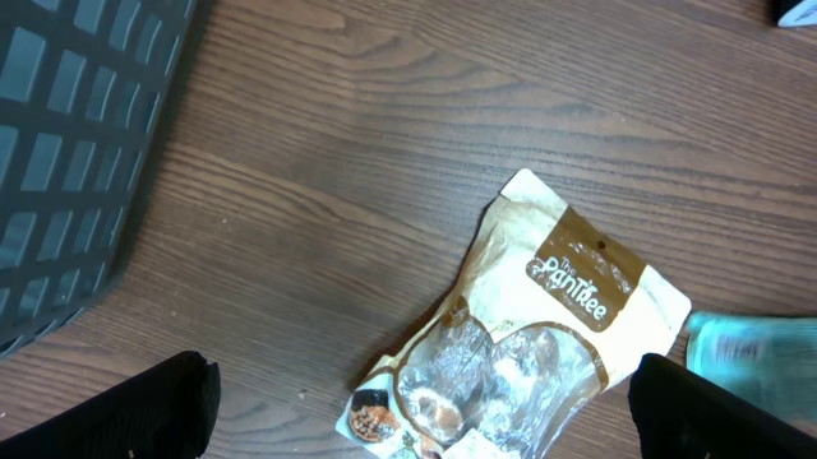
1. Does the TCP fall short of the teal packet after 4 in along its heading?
yes
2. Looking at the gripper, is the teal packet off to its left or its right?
right
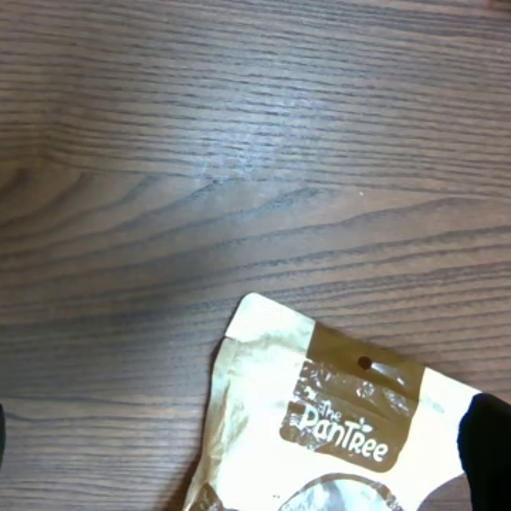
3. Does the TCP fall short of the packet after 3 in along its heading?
yes
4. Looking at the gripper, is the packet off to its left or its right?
right
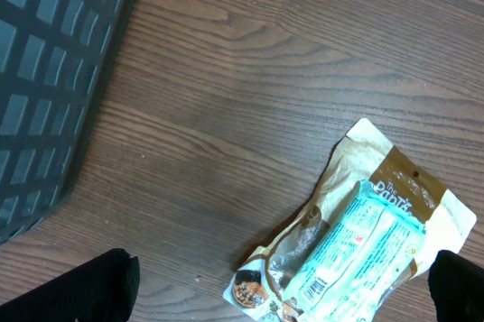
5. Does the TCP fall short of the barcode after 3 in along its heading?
yes
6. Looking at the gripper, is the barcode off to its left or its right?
right
